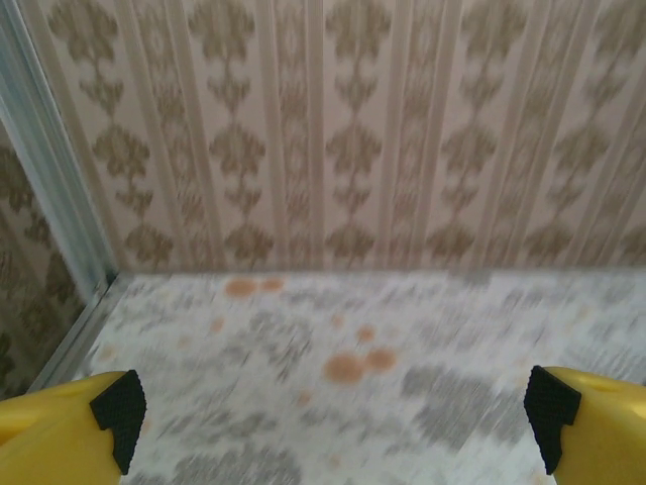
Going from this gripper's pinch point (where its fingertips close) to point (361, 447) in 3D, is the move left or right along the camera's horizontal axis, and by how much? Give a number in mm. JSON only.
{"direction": "right", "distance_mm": 29}

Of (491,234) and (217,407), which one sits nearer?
(217,407)

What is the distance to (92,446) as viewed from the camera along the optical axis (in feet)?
0.247

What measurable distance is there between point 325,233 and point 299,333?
158 millimetres

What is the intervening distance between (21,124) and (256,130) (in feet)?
0.831

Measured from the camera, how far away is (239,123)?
463 mm

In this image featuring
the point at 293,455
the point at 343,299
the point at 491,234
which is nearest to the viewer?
the point at 293,455

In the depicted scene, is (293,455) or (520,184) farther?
(520,184)

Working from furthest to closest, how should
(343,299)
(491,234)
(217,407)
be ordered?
(491,234) > (343,299) > (217,407)

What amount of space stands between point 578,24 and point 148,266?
0.612 m

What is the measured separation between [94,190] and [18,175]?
8.4cm

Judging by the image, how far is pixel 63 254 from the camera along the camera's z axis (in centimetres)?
50.8

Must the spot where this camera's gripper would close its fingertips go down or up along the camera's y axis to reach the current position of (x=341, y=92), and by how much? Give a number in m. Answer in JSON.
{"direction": "up", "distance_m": 0.205}

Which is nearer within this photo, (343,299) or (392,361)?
(392,361)

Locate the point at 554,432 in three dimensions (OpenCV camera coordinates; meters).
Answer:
(0.049, 0.041, 0.084)

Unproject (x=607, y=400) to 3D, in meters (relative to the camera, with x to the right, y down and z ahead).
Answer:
(0.052, 0.029, 0.072)

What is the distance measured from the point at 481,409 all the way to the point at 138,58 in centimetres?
50.2

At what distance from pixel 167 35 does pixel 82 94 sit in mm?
124

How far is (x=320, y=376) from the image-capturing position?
39.8 cm

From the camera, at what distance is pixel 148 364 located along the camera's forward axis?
16.16 inches

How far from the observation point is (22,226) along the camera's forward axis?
0.442m

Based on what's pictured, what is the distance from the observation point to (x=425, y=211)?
53.2cm

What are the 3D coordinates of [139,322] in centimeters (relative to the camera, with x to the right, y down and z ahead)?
(-21.9, 9.4, 46.0)

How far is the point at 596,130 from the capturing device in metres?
0.472

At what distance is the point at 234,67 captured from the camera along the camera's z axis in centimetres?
42.9

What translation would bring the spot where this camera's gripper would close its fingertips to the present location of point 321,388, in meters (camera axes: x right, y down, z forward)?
(-0.007, 0.109, 0.292)

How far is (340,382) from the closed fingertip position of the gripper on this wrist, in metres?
0.316
